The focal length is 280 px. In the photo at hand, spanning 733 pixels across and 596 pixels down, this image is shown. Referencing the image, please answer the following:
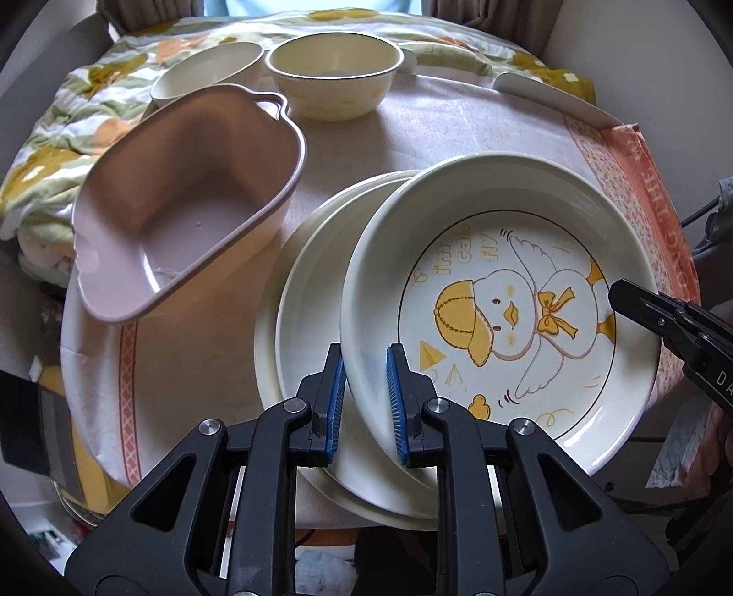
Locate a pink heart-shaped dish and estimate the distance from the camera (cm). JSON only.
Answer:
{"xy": [183, 216], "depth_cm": 17.3}

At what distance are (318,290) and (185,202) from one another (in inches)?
5.53

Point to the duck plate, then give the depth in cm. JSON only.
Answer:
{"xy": [504, 294], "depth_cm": 13.7}

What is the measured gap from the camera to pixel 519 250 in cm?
14.3

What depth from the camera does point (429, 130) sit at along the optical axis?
0.737ft

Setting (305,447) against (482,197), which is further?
(482,197)

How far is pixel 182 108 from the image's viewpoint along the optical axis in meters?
0.143

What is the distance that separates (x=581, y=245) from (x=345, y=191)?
14.6cm

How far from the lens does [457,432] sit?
0.065m

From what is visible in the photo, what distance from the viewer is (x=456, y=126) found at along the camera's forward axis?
0.759 feet

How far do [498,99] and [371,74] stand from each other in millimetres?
199

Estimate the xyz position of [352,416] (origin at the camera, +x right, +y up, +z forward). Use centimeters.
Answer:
(-0.6, -5.7, 10.9)

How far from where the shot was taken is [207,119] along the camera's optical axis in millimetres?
159

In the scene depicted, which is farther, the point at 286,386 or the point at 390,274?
the point at 390,274

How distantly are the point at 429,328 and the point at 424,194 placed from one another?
0.218 feet

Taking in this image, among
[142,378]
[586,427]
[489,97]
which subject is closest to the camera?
[586,427]

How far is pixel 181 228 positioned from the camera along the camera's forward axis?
17.0 cm

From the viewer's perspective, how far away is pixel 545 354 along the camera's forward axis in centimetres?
12.4

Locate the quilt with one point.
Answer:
(51, 151)

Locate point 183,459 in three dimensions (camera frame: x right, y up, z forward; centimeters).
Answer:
(-4.7, -4.6, 5.0)
